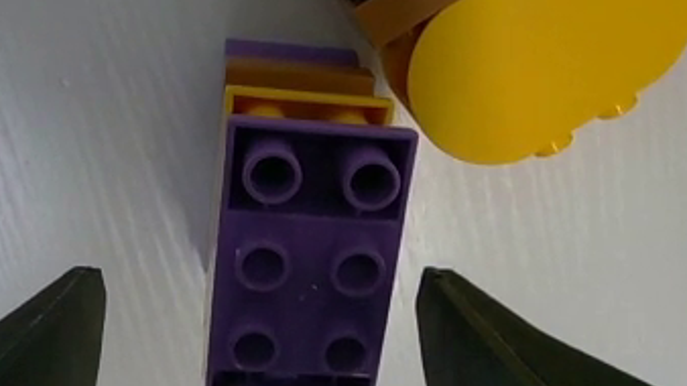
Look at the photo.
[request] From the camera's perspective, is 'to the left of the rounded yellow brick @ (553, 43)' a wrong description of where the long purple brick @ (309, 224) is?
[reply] No.
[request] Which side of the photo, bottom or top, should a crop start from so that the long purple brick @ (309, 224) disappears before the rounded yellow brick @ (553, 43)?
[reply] Bottom.
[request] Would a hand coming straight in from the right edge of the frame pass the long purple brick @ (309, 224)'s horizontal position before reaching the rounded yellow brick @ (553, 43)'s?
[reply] No.
